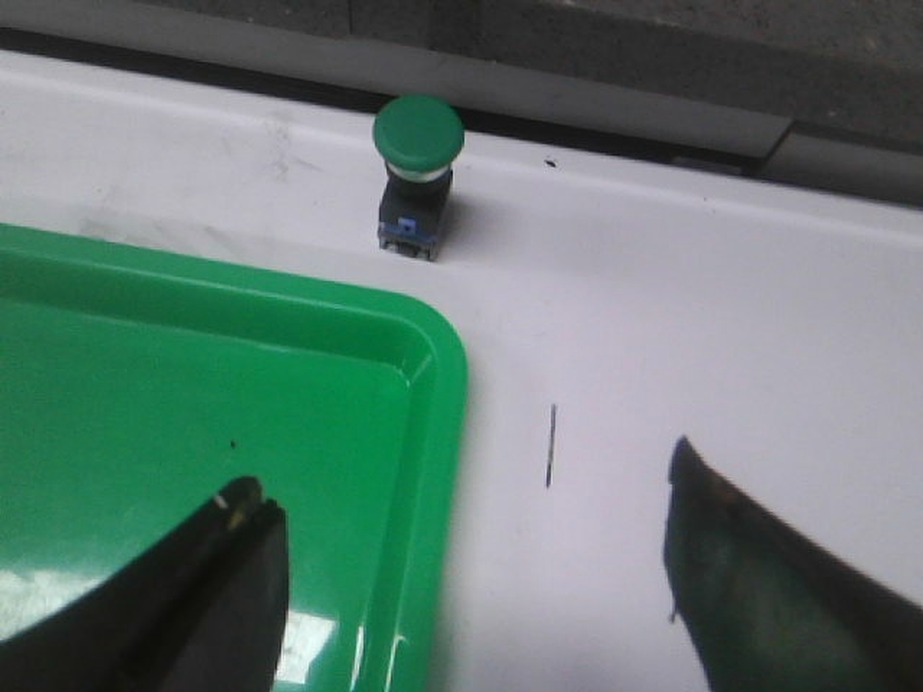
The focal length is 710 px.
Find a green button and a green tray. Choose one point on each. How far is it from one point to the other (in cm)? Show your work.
Green button: at (418, 130), depth ~ 29.2 cm
Green tray: at (165, 375), depth ~ 31.1 cm
Offset in the image plane ~ 15.1 cm
Depth offset = 31.1 - 29.2 = 1.9 cm
Total distance = sqrt(offset in the image plane**2 + depth offset**2) = sqrt(15.1**2 + 1.9**2) = 15.2 cm
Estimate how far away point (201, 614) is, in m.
0.085
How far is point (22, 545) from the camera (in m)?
0.278
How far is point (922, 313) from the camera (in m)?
0.369
